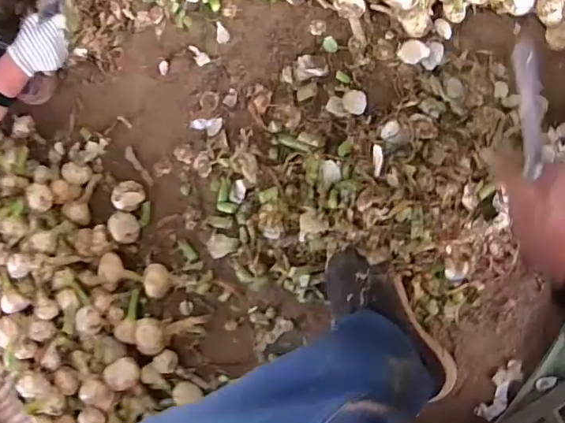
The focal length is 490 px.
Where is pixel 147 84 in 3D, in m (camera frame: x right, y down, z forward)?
(-0.242, -0.222, 0.824)

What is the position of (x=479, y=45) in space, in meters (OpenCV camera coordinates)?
(0.290, -0.233, 0.636)

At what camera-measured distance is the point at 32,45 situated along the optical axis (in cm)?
69.8

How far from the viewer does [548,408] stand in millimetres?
594

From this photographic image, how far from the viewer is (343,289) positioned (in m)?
0.651

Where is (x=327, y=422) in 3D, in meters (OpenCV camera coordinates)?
(0.042, 0.201, 0.428)

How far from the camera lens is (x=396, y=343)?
57.2 centimetres

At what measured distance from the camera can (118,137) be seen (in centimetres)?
85.4

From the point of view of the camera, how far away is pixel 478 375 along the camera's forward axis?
0.650 metres

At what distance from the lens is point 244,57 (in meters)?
0.749

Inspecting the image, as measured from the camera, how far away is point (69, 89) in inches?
35.47

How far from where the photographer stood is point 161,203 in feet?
2.683

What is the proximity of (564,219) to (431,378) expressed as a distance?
282mm
